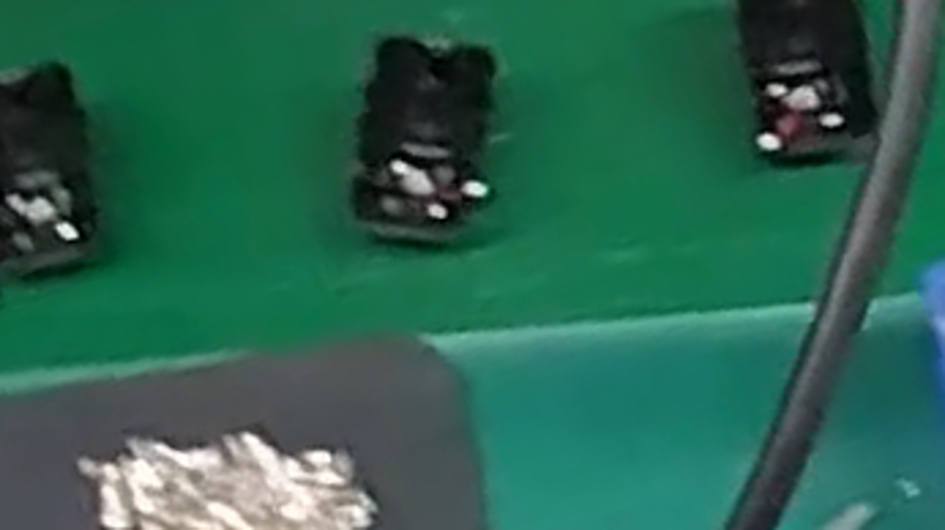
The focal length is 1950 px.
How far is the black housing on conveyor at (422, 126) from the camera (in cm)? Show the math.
Edge pixels: (420, 38), (420, 244)
Actual size ≈ 7.0 cm
Apparent size = 244 - 38 = 206 px
Depth = focal length × actual size / apparent size = 1950 × 7.0 / 206 = 66.3 cm
